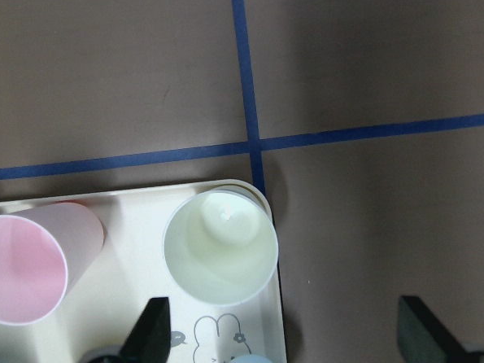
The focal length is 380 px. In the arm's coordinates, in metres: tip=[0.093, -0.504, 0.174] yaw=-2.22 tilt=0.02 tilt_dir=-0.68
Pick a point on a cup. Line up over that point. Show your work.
Cup: pixel (37, 269)
Going straight down, the gripper lands at: (273, 216)
Error right in the picture: about -0.191 m
Error up in the picture: about -0.031 m
Picture right, in the arm's axes = (cos(yaw), sin(yaw)) = (cos(-2.22), sin(-2.22)) = (-0.605, -0.797)
Picture up, in the arm's axes = (-sin(yaw), cos(yaw)) = (0.797, -0.605)
Move = error right * picture right + error up * picture up = -0.191 * (-0.605, -0.797) + (-0.031) * (0.797, -0.605) = (0.091, 0.171) m
Goal = tip + move = (0.093, -0.504) + (0.091, 0.171) = (0.184, -0.333) m
Length of the move = sqrt(0.091^2 + 0.171^2) = 0.194 m
Lined up before moving (within 0.02 m)? 0.194 >= 0.02, so no
